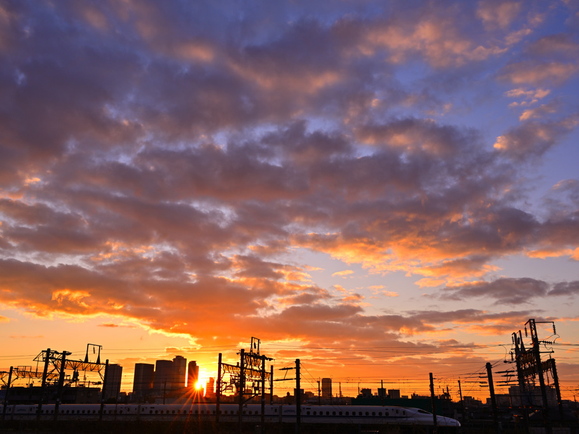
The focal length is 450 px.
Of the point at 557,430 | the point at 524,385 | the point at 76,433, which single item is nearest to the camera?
the point at 557,430

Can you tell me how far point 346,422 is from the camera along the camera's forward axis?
200ft

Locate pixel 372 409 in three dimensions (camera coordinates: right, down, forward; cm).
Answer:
(1106, 2591, 6052)

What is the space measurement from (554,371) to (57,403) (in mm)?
59845

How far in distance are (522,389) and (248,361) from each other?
157 feet

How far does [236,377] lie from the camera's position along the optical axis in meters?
57.6

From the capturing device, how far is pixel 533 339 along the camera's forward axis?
58480mm

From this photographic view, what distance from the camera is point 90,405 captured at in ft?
246

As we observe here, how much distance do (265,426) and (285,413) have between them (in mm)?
9526

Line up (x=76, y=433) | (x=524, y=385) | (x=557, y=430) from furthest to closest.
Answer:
(x=524, y=385), (x=76, y=433), (x=557, y=430)

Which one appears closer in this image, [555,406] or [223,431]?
[223,431]

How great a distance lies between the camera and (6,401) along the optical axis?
6257 centimetres

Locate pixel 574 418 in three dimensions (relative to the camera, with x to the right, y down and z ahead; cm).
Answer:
(4484, 3175, 7161)

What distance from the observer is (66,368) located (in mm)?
66747

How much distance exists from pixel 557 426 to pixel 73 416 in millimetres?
72582

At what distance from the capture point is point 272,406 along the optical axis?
63.5m

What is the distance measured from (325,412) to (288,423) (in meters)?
5.40

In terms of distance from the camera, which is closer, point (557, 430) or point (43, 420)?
point (557, 430)

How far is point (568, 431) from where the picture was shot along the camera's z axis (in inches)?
1881

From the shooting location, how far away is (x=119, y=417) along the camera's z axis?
7336 centimetres

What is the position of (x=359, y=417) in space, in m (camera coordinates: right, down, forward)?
(9.41, 27.17, 60.82)

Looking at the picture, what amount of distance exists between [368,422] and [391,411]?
3.46m

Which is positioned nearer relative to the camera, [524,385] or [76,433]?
[76,433]
